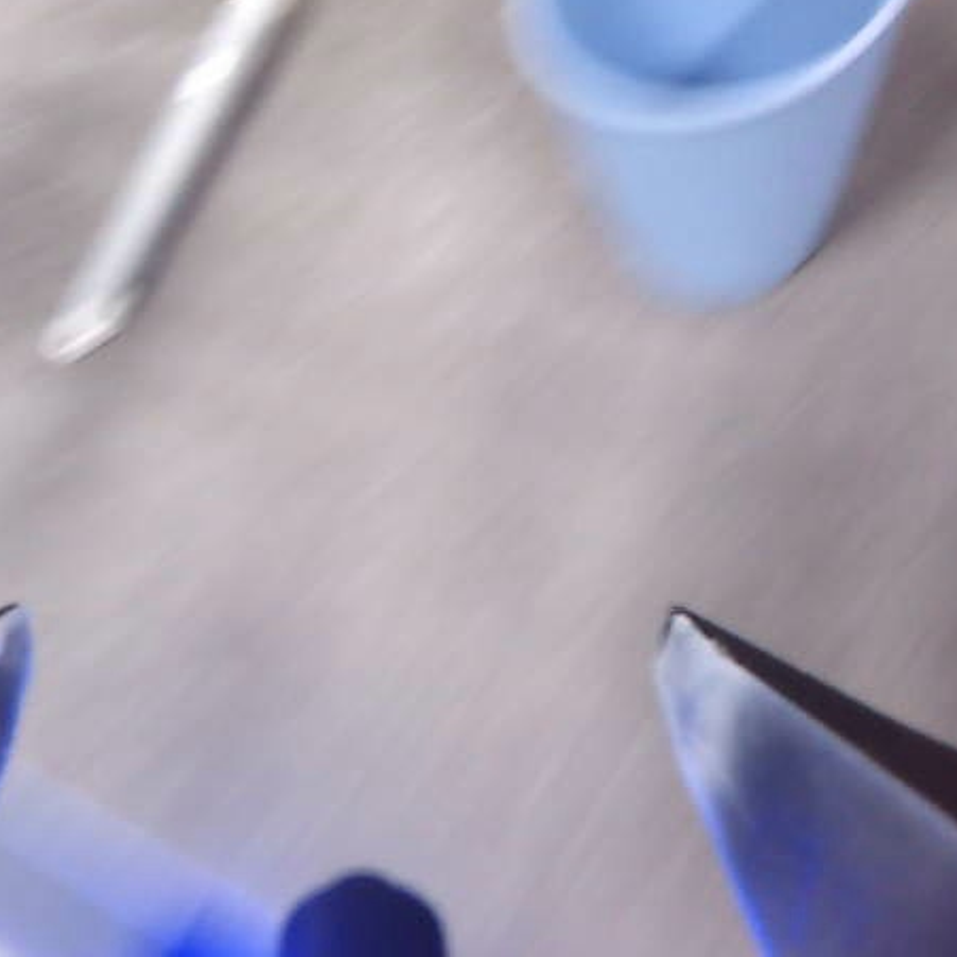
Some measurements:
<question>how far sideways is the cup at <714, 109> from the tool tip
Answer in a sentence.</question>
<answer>With respect to the gripper tips, the lateral displacement of the cup at <714, 109> is 75 mm right.</answer>
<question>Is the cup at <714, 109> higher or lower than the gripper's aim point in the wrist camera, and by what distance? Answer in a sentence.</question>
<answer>Measured in the wrist cam image, the cup at <714, 109>'s vertical distance from the end effector's aim line is 65 mm up.</answer>
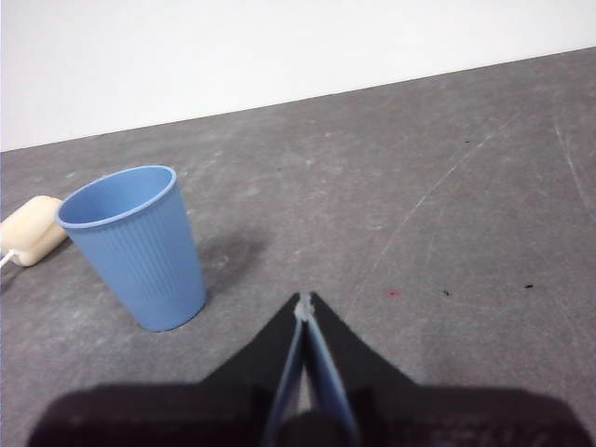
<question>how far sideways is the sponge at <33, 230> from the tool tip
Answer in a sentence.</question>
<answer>With respect to the gripper tips, the lateral displacement of the sponge at <33, 230> is 282 mm left.</answer>
